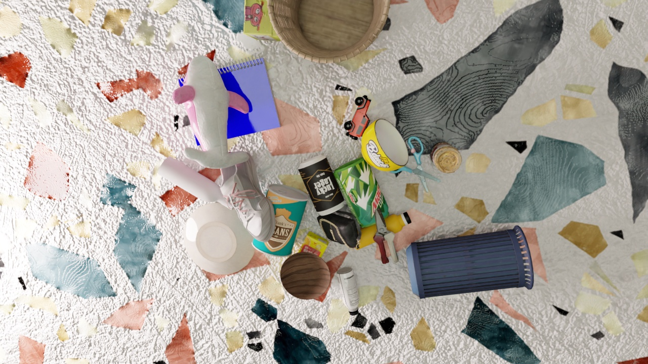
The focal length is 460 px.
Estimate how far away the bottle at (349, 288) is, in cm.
113.2
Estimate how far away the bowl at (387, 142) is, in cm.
102.6
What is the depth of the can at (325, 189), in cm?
107.3
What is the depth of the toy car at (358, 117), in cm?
104.3
